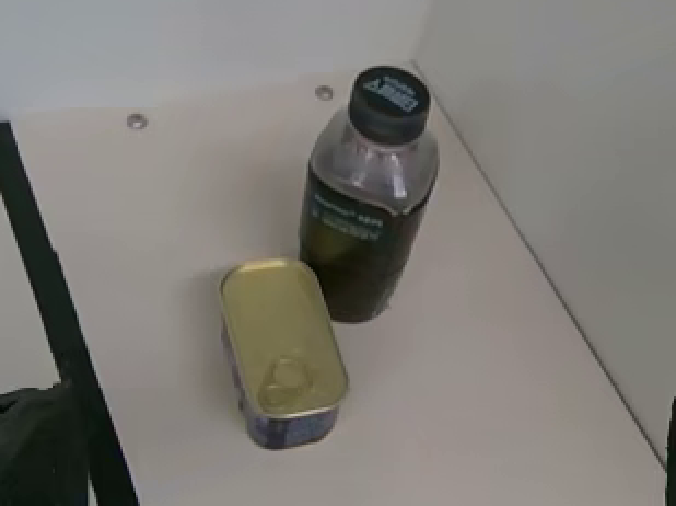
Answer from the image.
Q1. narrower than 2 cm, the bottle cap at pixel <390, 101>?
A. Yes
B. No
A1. B

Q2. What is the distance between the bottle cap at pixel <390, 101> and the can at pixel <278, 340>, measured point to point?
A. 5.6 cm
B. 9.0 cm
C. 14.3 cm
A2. C

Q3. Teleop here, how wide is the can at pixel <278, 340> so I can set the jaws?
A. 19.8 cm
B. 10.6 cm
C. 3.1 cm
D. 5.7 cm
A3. D

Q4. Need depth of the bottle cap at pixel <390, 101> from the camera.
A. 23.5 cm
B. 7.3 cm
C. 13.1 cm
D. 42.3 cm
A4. D

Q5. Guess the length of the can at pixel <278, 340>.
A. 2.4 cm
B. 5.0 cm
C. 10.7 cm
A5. C

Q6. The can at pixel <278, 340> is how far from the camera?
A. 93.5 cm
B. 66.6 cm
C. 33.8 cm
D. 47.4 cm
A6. D

